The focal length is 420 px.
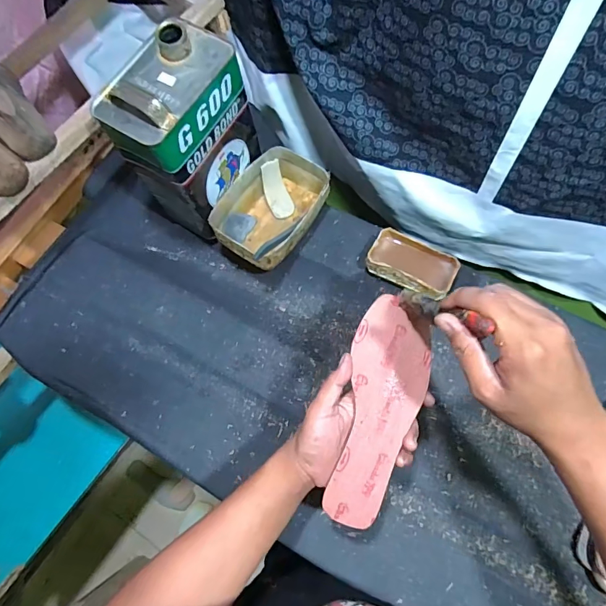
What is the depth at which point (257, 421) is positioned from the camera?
59.2cm

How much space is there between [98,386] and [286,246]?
1.129 ft

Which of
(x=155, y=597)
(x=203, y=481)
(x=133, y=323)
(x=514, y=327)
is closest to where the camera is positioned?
(x=514, y=327)

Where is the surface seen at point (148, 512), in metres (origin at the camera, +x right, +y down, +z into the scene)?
(-0.475, 0.647, 1.305)

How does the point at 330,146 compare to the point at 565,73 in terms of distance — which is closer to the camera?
the point at 565,73

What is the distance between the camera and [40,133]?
528 millimetres

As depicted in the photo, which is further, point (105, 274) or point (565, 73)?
point (105, 274)

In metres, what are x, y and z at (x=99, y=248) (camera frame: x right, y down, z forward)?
(-0.337, -0.090, 0.711)

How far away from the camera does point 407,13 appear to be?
1.784 ft

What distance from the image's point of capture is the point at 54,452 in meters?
0.833

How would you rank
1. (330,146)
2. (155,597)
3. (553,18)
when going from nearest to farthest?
(155,597), (553,18), (330,146)

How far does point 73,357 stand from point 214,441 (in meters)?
0.255

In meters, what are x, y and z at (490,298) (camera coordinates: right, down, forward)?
(0.134, -0.003, 0.301)

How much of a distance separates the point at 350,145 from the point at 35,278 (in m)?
0.569

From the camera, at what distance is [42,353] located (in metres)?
0.648

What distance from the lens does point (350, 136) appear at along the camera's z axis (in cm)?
74.6

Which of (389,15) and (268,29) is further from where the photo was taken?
(268,29)

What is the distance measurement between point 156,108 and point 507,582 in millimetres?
685

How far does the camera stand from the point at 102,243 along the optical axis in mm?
715

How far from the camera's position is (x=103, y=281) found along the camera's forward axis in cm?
68.0

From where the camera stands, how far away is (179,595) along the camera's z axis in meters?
0.371

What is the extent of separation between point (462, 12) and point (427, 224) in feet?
1.373

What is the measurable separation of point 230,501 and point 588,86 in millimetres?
620
